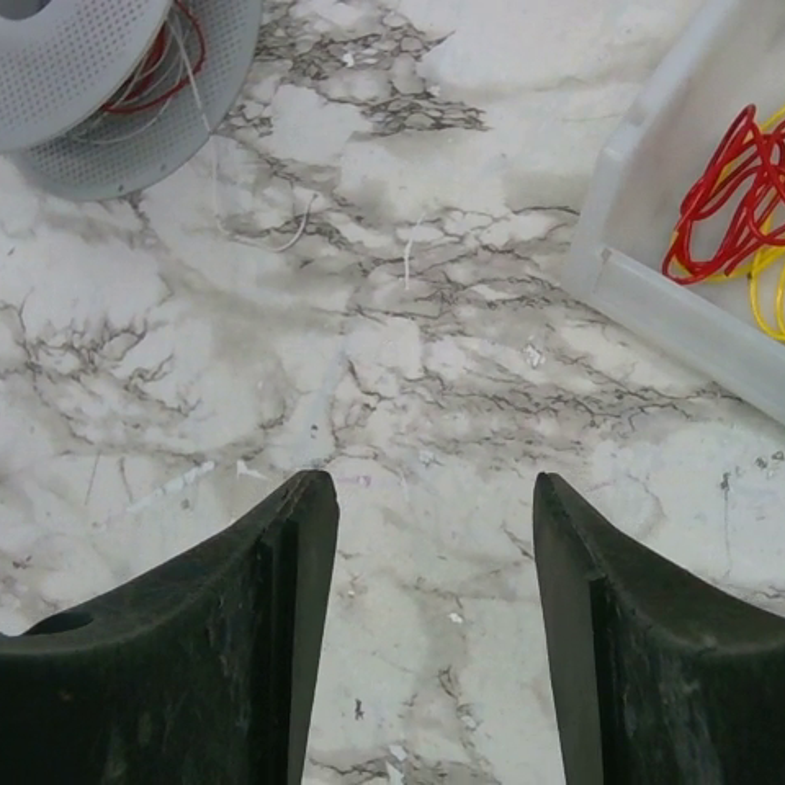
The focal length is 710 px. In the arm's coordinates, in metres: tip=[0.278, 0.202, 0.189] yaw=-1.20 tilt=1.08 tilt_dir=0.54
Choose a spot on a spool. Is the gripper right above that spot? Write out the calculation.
Spool: at (12, 66)
Going straight down, the gripper lands at: (565, 506)
Gap right in the picture ≈ -0.263 m
Gap up in the picture ≈ 0.224 m
Picture right, in the arm's axes = (cos(yaw), sin(yaw)) = (cos(-1.20), sin(-1.20)) = (0.362, -0.932)
Picture up, in the arm's axes = (-sin(yaw), cos(yaw)) = (0.932, 0.362)
Move = gap right × picture right + gap up × picture up = -0.263 × (0.362, -0.932) + 0.224 × (0.932, 0.362) = (0.114, 0.326) m
Target = tip + move = (0.278, 0.202) + (0.114, 0.326) = (0.392, 0.528) m
Length of the move = √(0.114² + 0.326²) = 0.345 m
Lined up (within 0.02 m)? 0.345 ≥ 0.02, so no
